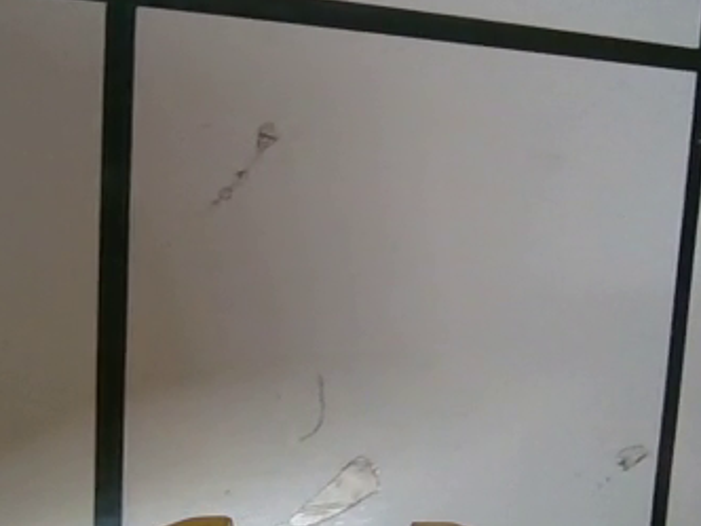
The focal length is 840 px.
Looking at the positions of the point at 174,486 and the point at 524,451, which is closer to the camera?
the point at 174,486

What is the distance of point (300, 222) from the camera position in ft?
0.390

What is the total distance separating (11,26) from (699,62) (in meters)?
0.111

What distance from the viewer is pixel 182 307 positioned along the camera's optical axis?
0.113 meters

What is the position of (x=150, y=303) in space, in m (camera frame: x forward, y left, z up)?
(0.111, 0.027, -0.005)

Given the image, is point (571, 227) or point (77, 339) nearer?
point (77, 339)

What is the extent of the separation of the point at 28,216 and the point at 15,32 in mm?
23

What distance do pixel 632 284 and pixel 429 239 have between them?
41mm

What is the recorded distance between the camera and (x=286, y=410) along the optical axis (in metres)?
0.122

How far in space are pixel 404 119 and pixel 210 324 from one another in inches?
1.62

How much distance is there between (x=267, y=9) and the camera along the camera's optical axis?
113mm

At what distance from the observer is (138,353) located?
0.111 metres

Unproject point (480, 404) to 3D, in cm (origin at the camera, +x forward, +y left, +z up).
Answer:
(13.6, -2.1, -2.3)

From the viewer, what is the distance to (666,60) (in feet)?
0.467

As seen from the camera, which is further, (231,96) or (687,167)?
(687,167)

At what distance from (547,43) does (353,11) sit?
0.034 m

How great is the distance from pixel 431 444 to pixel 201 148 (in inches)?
2.32

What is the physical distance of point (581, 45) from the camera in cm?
13.5

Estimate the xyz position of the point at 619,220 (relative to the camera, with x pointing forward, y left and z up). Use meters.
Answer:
(0.143, -0.045, 0.007)

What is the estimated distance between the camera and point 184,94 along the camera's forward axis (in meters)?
0.109

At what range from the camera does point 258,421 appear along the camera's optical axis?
0.394 feet
